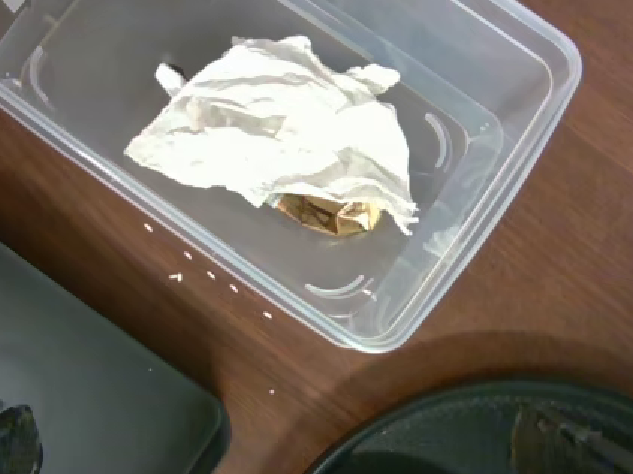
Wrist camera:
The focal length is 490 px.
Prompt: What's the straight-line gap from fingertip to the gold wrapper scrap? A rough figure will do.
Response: 22 centimetres.

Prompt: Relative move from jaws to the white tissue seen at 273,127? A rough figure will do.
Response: Left by 0 centimetres, up by 1 centimetre, forward by 23 centimetres.

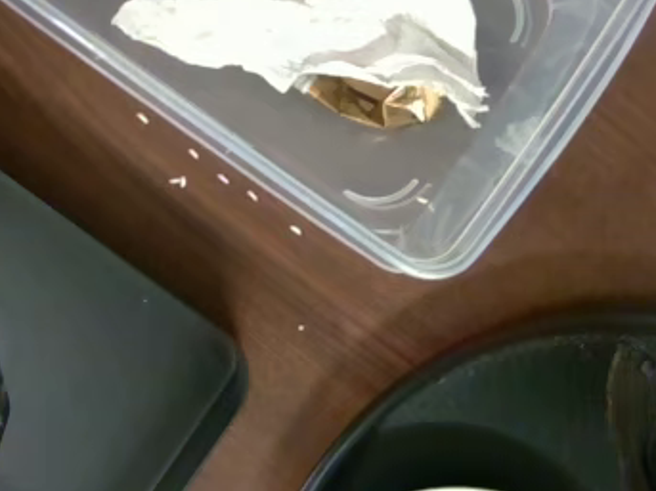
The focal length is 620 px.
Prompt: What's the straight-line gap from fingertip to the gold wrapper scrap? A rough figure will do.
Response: 21 centimetres.

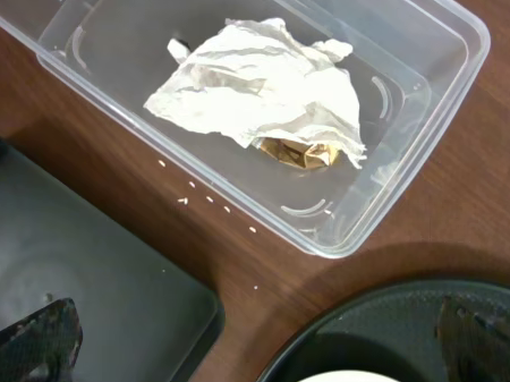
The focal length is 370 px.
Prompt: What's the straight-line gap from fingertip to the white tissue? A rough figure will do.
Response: 23 centimetres.

